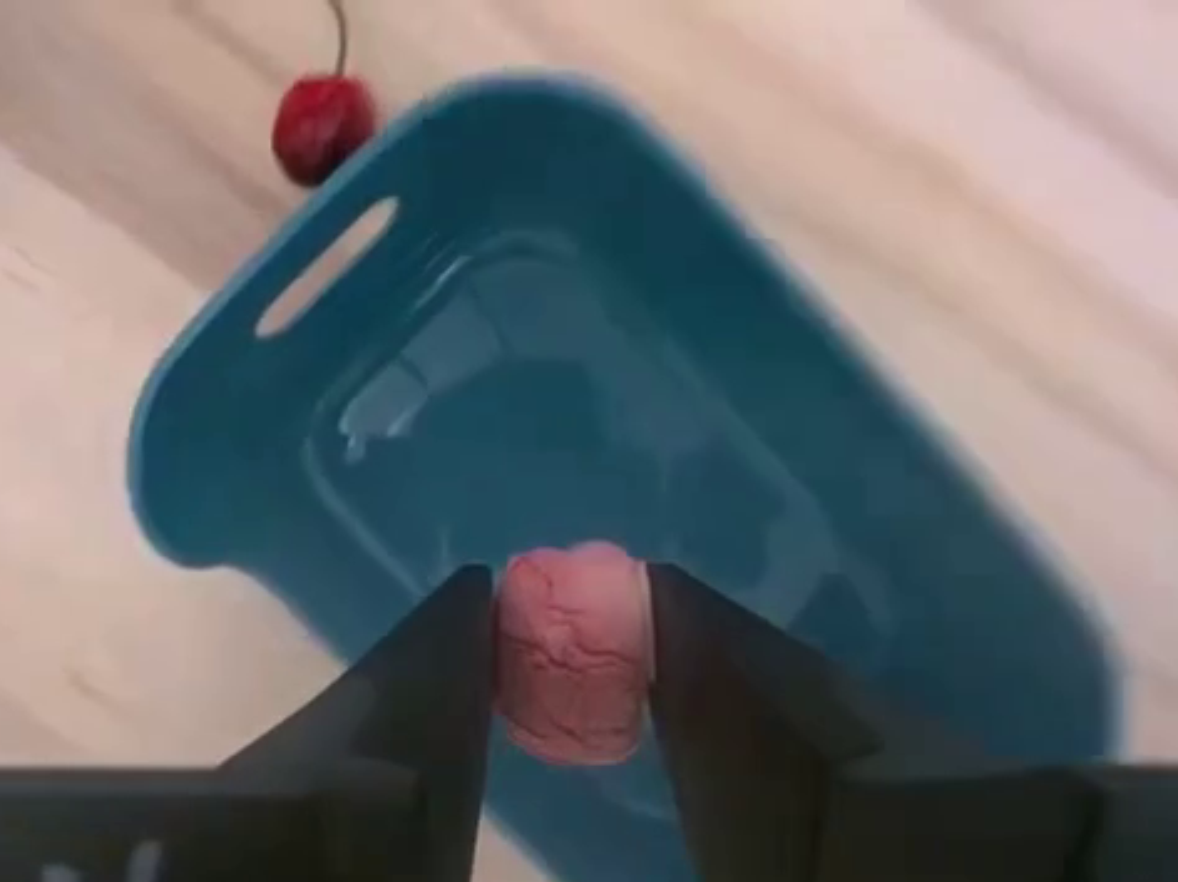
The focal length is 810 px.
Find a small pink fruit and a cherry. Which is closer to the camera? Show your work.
Small pink fruit: at (572, 652), depth ≈ 9.5 cm
Cherry: at (321, 122), depth ≈ 16.5 cm
Compare the depths: 9.5 < 16.5
Closer: small pink fruit
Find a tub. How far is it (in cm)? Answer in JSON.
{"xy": [461, 349], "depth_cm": 18.2}
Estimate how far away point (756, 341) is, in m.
0.154
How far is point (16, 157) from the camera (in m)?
0.186
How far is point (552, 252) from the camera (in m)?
0.177
